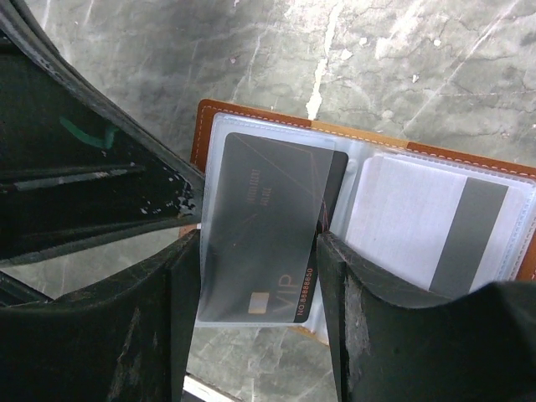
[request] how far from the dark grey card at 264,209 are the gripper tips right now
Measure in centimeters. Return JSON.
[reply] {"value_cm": 1.5}
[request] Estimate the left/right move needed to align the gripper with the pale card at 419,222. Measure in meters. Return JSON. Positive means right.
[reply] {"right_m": 0.060}
